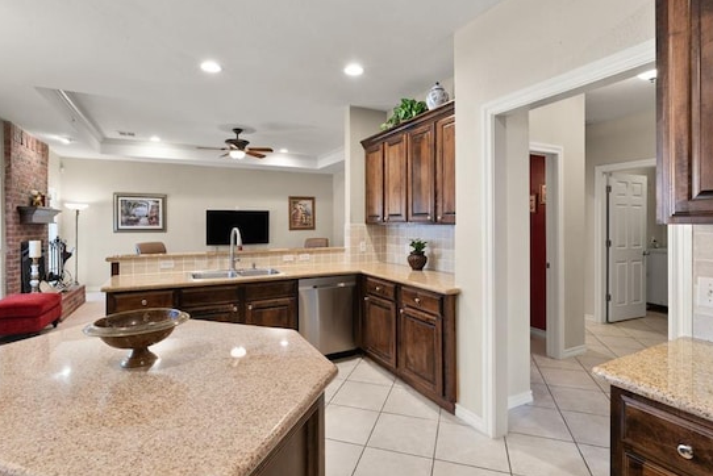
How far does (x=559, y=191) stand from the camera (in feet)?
11.7

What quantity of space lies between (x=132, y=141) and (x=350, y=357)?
5.34 meters

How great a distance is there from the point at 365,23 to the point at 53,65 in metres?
2.61

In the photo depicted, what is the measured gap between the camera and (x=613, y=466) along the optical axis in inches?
48.6

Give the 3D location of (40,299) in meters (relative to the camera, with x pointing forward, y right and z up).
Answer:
(4.36, -3.71, -0.71)

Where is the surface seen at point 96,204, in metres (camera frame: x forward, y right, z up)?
(6.88, -4.85, 0.63)

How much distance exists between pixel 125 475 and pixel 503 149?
7.62ft

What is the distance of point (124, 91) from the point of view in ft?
12.1

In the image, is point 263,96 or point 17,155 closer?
point 263,96

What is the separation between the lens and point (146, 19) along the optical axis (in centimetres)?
233

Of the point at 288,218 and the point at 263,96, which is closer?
the point at 263,96

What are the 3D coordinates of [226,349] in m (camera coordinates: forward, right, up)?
(1.40, -0.48, -0.41)

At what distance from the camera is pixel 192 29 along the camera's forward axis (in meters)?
2.46

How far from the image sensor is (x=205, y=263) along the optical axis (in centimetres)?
364

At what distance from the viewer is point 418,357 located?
9.41 feet

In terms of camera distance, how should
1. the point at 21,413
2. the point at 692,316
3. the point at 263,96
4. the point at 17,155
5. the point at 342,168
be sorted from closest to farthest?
the point at 21,413
the point at 692,316
the point at 263,96
the point at 17,155
the point at 342,168

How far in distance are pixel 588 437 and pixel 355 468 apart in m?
1.45

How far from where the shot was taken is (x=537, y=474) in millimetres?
2028

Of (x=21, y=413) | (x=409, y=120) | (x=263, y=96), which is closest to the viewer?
(x=21, y=413)

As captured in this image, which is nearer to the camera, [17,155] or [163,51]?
[163,51]

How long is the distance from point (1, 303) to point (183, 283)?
9.24 feet

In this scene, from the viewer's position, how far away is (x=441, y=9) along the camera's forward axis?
227 centimetres

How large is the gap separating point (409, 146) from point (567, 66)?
61.6 inches
